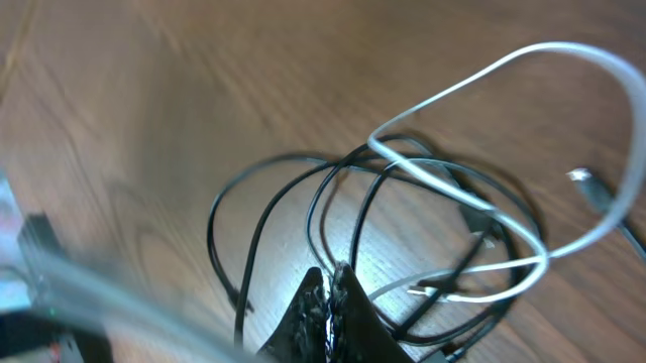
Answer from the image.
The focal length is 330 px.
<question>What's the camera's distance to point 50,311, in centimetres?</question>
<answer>46.4 centimetres</answer>
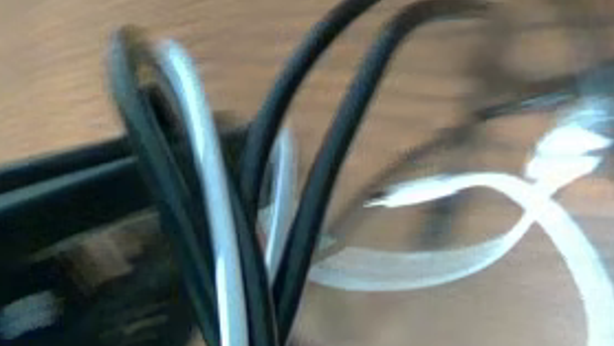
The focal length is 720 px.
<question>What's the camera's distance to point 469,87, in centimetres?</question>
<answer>26.7 centimetres</answer>
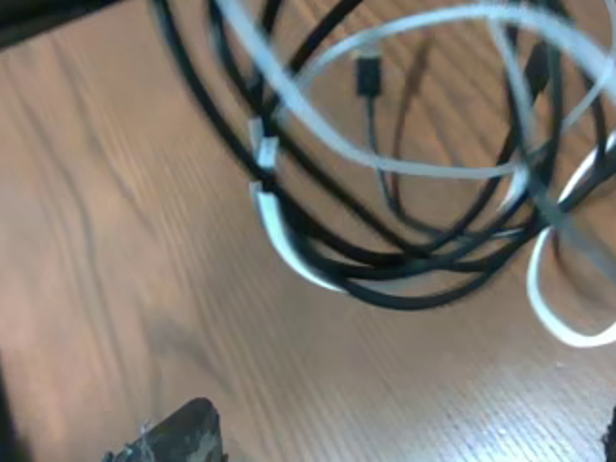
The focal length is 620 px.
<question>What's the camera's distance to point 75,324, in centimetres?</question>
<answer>50.0 centimetres</answer>
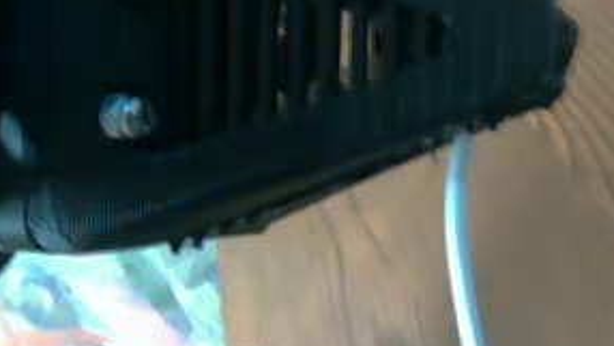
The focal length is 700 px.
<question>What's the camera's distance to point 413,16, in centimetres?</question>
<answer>10.3 centimetres</answer>
